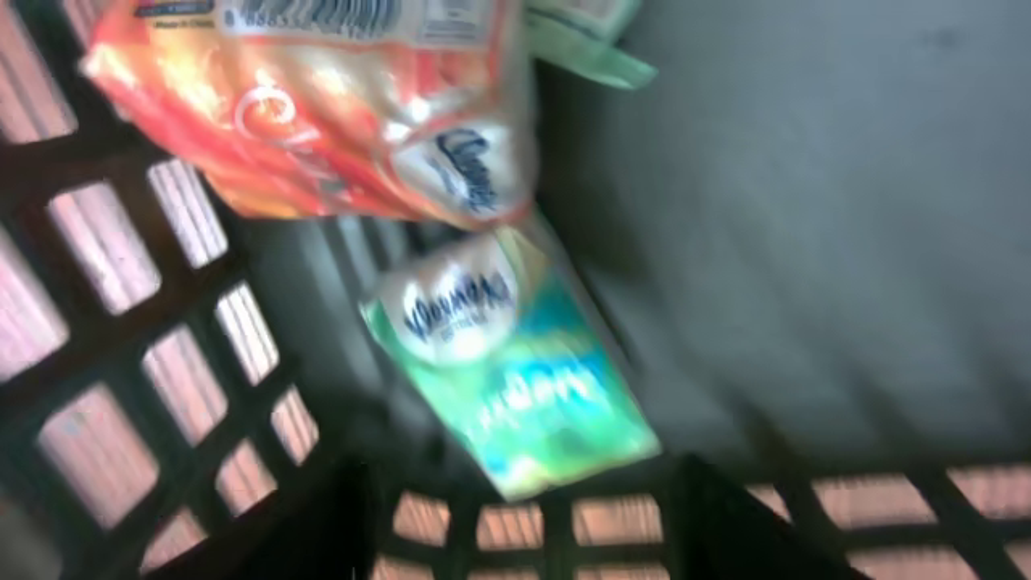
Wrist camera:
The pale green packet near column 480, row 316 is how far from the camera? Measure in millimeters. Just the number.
128
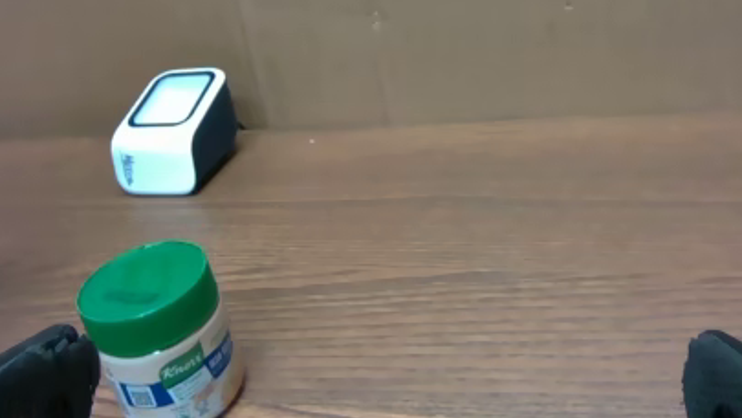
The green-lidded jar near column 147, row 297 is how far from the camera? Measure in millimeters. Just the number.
292
